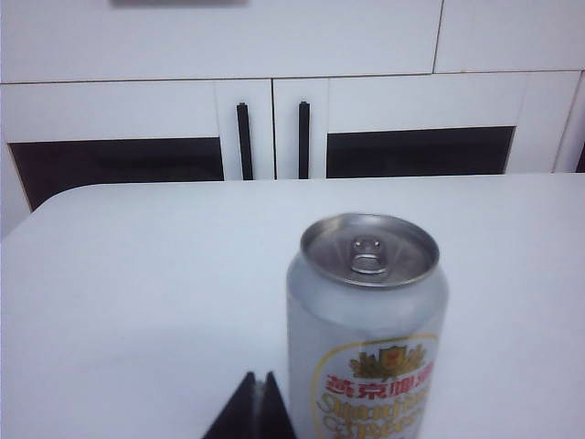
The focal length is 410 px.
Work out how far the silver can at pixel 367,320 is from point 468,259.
~24.4 centimeters
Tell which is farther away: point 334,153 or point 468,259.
point 334,153
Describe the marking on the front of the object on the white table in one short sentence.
It has a gold-edged label with red Chinese characters and yellow lettering.
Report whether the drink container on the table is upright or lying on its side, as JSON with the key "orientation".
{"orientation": "upright"}
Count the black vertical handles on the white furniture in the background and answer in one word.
Two
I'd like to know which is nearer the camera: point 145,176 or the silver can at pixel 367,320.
the silver can at pixel 367,320
